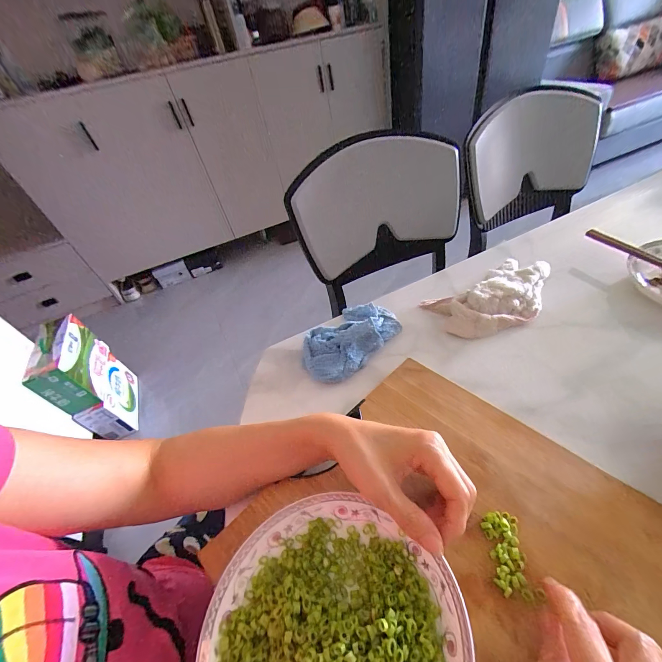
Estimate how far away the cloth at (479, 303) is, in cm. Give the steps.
Edges: (443, 327), (550, 273)
Real span ≈ 17.5 cm
Span in the image = √((550 − 443)² + (327 − 273)²) = 120 px
Focal length ≈ 310 px
Depth = focal length × real span ÷ span in the image = 310 × 17.5 ÷ 120 = 45.2 cm
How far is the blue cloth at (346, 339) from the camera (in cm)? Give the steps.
Edges: (305, 370), (390, 311)
Real span ≈ 14.7 cm
Span in the image = √((390 − 305)² + (370 − 311)²) = 103 px
Depth = focal length × real span ÷ span in the image = 310 × 14.7 ÷ 103 = 44.2 cm
